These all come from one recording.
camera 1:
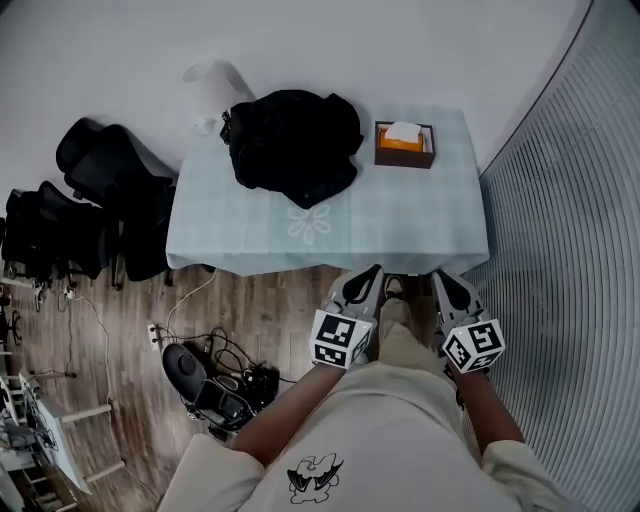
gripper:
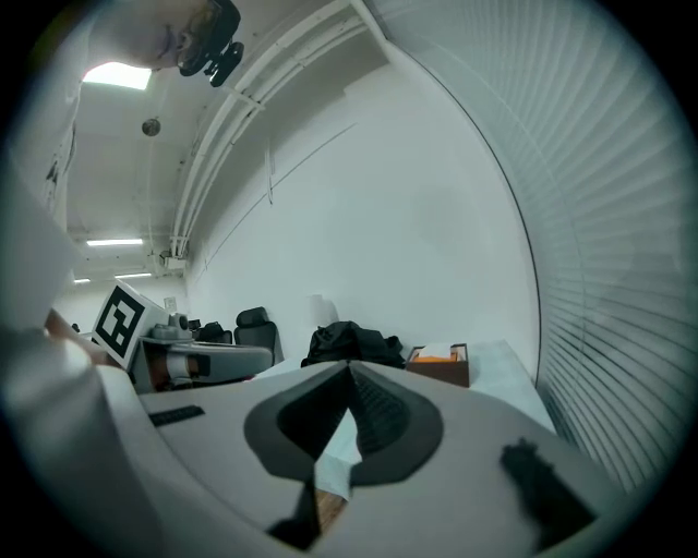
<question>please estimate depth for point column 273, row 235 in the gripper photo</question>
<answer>50.4 in.</answer>
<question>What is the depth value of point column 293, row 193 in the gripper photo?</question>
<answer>44.7 in.</answer>
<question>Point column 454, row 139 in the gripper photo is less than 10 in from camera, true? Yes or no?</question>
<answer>No.</answer>
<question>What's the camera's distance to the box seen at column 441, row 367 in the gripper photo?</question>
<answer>17.4 in.</answer>
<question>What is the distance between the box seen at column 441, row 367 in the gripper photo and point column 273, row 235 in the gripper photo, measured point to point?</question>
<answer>55.4 in.</answer>
